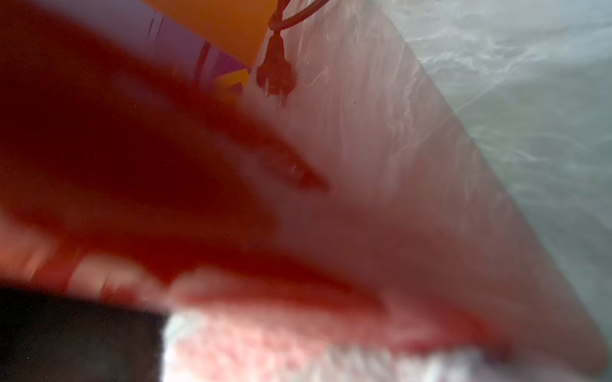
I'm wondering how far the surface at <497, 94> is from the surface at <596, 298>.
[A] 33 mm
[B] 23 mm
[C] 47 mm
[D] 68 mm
D
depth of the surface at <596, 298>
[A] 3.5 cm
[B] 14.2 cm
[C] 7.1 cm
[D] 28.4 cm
C
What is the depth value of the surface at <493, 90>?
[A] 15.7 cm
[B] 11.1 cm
B
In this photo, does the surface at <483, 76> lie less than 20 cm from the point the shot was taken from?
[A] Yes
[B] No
A
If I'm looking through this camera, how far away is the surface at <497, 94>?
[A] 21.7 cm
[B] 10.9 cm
B
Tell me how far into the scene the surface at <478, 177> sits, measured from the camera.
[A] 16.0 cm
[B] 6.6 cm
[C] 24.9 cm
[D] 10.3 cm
D
